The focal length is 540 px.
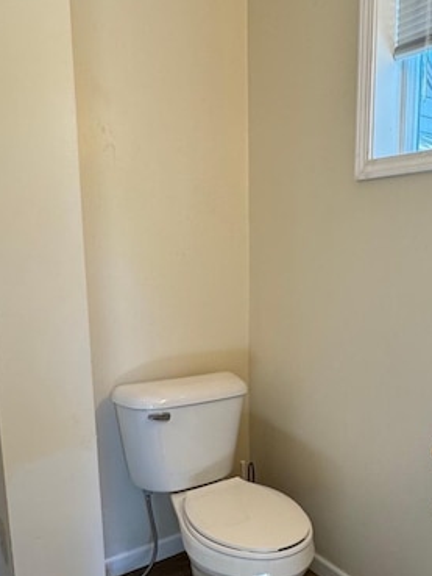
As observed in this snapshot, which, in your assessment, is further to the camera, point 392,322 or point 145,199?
point 145,199

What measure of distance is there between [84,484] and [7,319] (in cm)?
56

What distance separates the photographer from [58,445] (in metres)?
1.63

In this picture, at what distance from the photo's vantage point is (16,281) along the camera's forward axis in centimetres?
156

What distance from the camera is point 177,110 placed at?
2084mm

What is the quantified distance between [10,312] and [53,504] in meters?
0.59

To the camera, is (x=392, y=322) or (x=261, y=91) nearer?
(x=392, y=322)

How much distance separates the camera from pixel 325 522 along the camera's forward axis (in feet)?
6.32

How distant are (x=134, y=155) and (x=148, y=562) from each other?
1.57 meters

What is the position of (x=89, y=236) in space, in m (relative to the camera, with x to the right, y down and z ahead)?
(-0.41, -0.16, 1.95)

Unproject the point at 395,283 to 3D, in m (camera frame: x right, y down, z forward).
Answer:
(0.56, -0.01, 1.60)

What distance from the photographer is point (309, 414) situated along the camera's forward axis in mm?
1968

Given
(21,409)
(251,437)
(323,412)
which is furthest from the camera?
(251,437)

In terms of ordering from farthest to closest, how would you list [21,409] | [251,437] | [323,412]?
[251,437]
[323,412]
[21,409]

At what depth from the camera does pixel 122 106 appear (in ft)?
6.52

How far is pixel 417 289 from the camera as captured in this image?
1.53 meters

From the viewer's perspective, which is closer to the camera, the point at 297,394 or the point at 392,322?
the point at 392,322

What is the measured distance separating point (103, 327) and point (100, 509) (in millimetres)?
625

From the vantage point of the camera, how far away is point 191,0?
6.88ft

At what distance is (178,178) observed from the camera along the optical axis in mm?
2100

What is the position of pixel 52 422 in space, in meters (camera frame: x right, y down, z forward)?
(-0.47, 0.41, 1.62)

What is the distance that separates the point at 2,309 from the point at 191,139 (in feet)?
3.19

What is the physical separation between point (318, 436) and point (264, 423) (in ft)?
1.15
